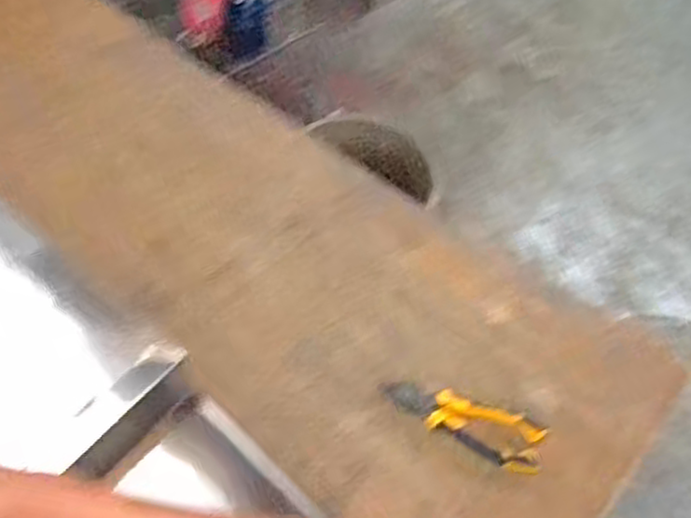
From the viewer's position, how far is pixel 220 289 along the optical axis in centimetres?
77.6

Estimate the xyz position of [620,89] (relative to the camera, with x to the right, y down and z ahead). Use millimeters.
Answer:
(656, -404, 1813)

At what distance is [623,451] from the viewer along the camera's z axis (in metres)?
0.701

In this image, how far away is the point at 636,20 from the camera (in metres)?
1.878

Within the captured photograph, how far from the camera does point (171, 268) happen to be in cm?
79.3

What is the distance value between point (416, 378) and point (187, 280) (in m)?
0.256

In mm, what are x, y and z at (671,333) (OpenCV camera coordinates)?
(683, 157, 1593)

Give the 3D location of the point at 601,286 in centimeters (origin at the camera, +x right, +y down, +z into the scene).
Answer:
(57.8, 6.2, 171.7)

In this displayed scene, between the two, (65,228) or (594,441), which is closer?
(594,441)

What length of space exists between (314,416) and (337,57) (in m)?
1.424

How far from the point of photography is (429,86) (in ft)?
6.621

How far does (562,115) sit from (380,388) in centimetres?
121.3

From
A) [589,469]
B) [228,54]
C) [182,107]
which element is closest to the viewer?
[589,469]

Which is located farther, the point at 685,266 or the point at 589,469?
the point at 685,266

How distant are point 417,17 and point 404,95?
0.205 m

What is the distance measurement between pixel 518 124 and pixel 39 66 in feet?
3.817

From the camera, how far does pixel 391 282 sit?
2.664 feet

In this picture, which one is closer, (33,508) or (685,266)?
(33,508)

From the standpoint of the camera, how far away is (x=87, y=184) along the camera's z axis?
0.885 m

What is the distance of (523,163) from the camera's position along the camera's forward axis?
5.762 feet

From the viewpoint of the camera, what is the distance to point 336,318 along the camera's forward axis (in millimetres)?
791

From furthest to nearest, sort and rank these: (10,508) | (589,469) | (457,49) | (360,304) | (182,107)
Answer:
(457,49), (182,107), (360,304), (589,469), (10,508)

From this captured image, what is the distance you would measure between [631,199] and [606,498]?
3.868 ft
